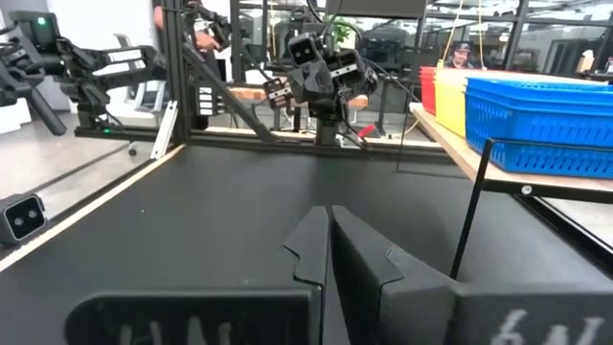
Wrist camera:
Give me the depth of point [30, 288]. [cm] The depth is 30.8 centimeters.
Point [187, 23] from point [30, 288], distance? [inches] 25.1 inches
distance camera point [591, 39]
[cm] I'd estimate 349.1 centimeters.
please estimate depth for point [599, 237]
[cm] I'd say 44.0 centimeters.
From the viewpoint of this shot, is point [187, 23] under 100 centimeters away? Yes.
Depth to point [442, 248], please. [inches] Close to 16.1 inches.
